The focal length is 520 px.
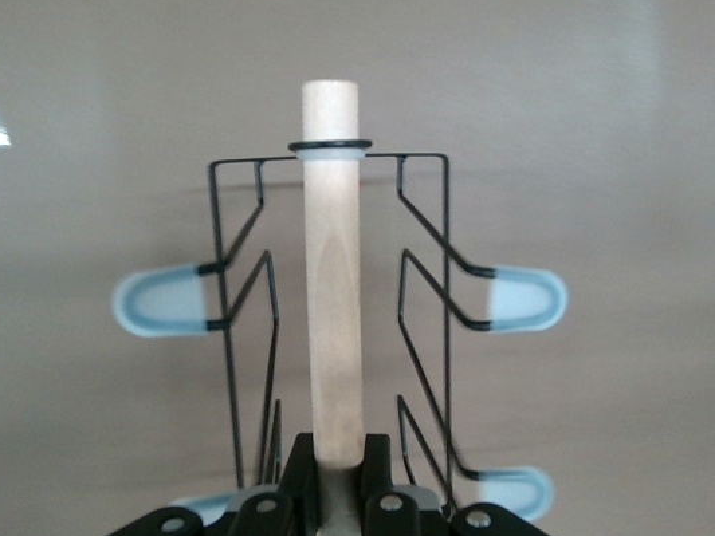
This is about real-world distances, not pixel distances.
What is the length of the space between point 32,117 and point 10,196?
0.208ft

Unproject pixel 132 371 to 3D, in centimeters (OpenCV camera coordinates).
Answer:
(-18.5, 8.5, 43.1)

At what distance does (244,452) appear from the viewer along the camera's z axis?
1.462 feet

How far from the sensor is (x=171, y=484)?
0.448m

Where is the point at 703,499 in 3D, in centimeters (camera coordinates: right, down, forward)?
(32.1, 21.5, 46.7)

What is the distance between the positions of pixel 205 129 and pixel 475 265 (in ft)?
0.781

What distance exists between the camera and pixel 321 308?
134 mm

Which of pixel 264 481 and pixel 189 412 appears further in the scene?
pixel 189 412

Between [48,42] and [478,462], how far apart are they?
0.480 m

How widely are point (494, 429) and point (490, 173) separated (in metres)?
0.220

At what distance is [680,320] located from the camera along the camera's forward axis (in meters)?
0.437

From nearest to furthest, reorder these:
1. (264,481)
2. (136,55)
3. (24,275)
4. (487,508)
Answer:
(487,508)
(264,481)
(136,55)
(24,275)

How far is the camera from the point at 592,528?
46.8 centimetres

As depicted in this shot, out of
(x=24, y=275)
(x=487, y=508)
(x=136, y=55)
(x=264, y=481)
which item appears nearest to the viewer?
(x=487, y=508)

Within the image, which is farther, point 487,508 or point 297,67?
point 297,67

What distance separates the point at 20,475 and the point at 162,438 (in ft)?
0.402

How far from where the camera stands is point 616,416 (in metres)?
0.450

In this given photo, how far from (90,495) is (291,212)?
0.976ft

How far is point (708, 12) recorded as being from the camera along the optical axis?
15.58 inches

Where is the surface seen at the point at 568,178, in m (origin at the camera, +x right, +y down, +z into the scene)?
(0.171, -0.072, 0.415)

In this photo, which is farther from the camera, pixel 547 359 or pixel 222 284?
pixel 547 359

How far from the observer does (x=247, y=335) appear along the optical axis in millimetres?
429

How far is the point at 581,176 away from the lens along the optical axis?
1.360 ft
